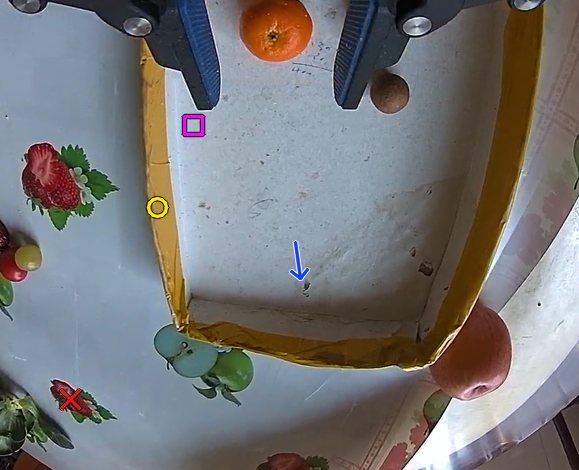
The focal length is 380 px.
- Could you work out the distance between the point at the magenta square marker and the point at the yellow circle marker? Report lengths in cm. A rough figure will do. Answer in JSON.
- {"answer_cm": 5}
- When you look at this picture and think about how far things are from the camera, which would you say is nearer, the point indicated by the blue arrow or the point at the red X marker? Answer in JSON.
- {"answer": "point indicated by the blue arrow"}
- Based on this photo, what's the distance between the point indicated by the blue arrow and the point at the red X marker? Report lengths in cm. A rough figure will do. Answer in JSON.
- {"answer_cm": 32}
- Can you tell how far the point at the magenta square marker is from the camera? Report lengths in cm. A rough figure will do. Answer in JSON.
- {"answer_cm": 21}
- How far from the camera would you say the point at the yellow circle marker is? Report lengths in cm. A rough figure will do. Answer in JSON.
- {"answer_cm": 21}
